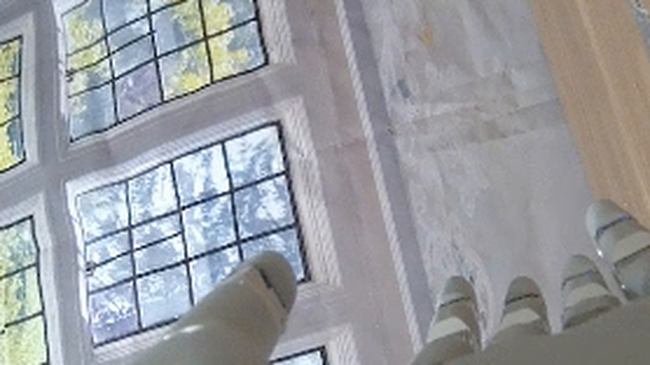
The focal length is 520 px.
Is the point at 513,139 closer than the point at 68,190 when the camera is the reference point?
Yes

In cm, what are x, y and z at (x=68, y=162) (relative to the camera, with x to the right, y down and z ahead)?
(-30.3, -2.0, 71.5)

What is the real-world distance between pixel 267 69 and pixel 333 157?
0.13 meters

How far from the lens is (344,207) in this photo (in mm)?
571

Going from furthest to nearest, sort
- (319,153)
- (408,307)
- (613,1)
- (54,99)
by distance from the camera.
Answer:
(54,99)
(319,153)
(408,307)
(613,1)

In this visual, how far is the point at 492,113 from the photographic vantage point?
54.5 cm

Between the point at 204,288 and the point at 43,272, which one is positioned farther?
the point at 43,272

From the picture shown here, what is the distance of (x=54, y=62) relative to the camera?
757 millimetres

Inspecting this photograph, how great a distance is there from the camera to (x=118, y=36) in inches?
28.43

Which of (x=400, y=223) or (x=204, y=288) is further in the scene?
(x=204, y=288)

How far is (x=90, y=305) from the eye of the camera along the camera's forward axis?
0.66 m

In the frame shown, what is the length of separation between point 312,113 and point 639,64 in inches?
14.90

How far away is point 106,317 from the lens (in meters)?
0.65

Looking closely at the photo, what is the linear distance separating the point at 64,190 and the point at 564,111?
59.8 centimetres

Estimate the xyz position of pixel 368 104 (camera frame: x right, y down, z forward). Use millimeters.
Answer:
(52, -80, 587)

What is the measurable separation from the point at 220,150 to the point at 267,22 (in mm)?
150

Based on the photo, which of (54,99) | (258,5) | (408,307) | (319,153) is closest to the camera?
(408,307)

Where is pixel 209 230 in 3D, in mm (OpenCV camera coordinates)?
(-123, 51, 618)

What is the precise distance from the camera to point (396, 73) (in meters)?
0.58

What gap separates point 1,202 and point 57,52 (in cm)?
18.9

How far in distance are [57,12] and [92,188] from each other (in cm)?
23.3

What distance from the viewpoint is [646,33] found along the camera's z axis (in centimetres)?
25.8

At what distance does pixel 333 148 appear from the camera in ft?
1.93
